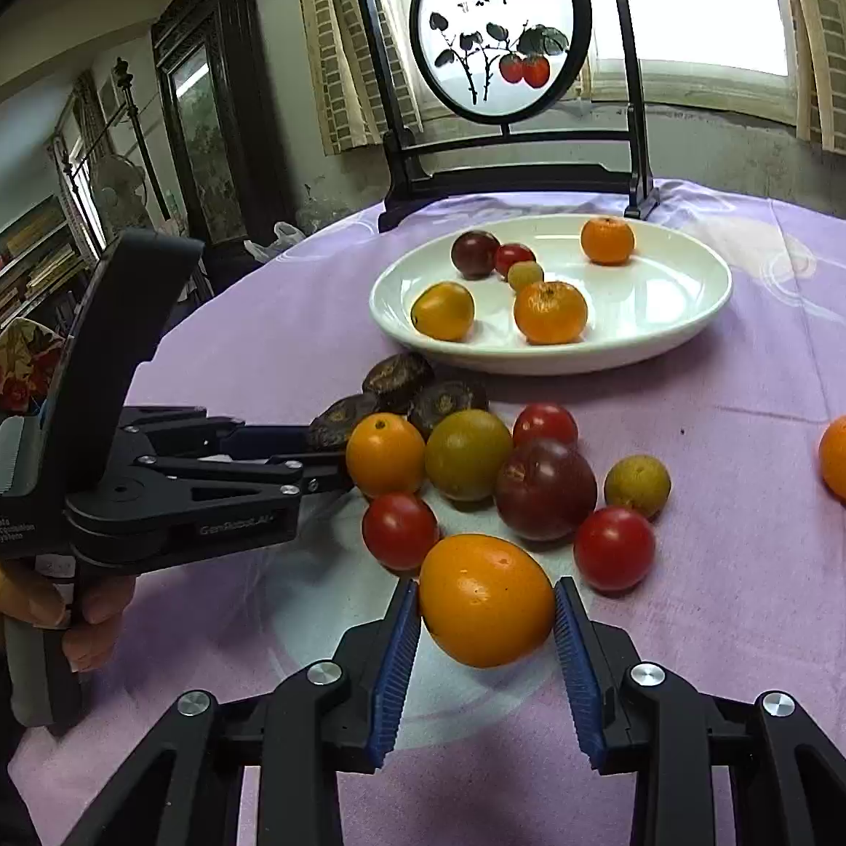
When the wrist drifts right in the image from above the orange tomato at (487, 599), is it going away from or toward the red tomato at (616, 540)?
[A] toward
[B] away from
[A]
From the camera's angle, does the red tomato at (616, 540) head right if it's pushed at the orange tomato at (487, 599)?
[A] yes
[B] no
[B]
